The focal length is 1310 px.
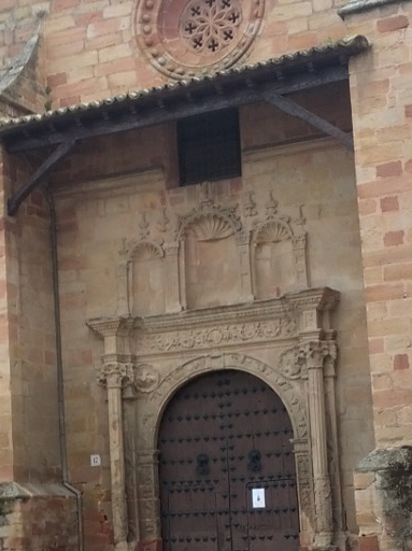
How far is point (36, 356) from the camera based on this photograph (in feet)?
43.8

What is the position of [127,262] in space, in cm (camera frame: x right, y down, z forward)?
(-81, -14, 1352)

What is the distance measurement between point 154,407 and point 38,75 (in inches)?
147

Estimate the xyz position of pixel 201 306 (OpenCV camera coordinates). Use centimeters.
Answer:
(-4, 31, 1314)

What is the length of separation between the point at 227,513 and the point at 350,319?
2255 millimetres

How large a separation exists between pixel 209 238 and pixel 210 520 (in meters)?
2.79

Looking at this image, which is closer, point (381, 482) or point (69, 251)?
point (381, 482)

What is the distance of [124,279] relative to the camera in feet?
44.3

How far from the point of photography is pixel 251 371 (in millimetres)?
12786

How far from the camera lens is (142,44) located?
1357 cm

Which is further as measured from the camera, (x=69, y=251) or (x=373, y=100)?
(x=69, y=251)

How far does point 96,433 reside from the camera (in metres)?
13.4

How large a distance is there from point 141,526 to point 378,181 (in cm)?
429

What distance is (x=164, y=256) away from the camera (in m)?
13.3

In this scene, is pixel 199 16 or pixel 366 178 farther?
pixel 199 16

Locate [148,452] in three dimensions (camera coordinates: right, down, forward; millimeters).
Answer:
(-573, 1777, 13166)

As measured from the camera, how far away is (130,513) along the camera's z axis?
42.7 feet

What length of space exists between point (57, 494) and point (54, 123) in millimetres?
3683

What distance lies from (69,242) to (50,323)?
0.90 metres

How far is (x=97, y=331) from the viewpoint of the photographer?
13.5 m

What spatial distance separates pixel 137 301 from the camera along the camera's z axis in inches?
531
